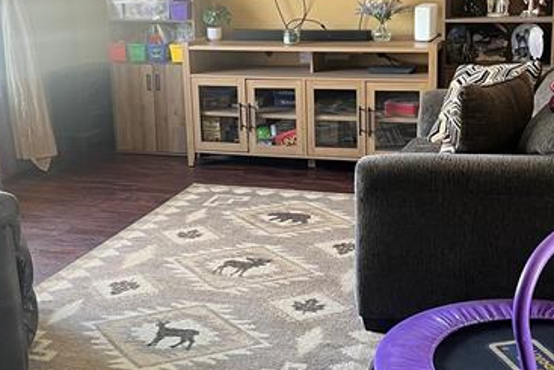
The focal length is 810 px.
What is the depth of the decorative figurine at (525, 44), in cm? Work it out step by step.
Edge pixels: (527, 24), (527, 60)
Real size ≈ 21.4 cm
Size in the image = 60 − 24 = 36 px
Distance from the camera = focal length × real size / size in the image = 810 × 21.4 / 36 = 481.5 cm
